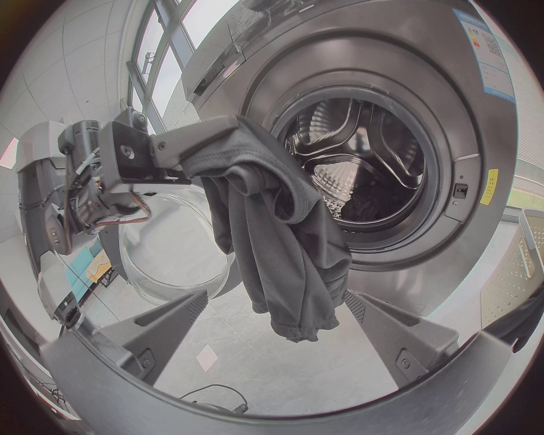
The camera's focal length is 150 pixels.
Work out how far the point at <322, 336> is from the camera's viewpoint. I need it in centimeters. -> 40.7 centimeters.
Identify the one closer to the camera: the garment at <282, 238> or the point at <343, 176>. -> The garment at <282, 238>.
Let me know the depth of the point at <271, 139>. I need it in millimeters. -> 111 millimeters.
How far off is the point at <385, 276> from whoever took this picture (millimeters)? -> 289 millimeters.
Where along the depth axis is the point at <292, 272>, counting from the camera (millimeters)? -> 109 millimeters.
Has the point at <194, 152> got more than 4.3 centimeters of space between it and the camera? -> Yes.
